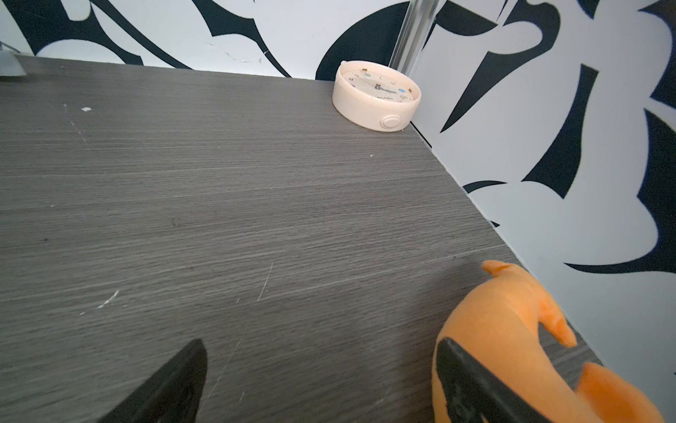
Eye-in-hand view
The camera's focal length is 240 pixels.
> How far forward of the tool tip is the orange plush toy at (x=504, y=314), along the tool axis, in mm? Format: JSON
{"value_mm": 24}
